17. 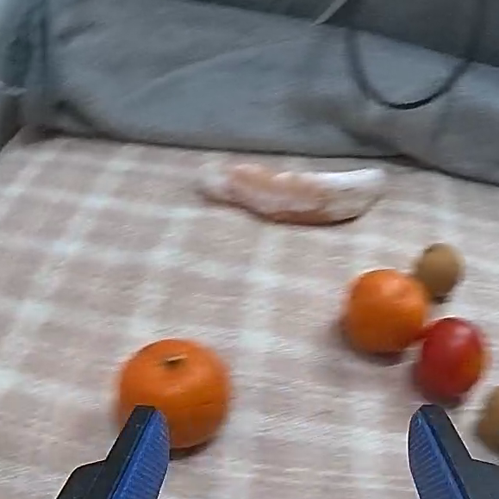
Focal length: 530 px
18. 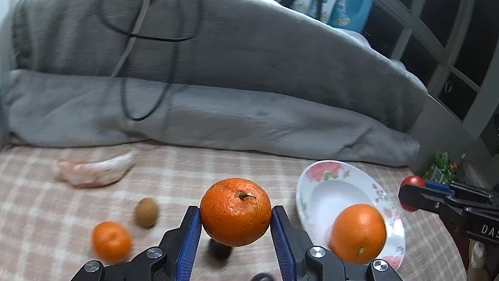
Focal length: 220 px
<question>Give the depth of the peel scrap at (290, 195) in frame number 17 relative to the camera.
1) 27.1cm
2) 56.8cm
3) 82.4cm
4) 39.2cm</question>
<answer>1) 27.1cm</answer>
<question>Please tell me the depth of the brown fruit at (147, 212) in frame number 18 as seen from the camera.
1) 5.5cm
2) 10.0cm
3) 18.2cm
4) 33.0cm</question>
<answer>3) 18.2cm</answer>
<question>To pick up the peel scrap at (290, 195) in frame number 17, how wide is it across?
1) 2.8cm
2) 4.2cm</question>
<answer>1) 2.8cm</answer>
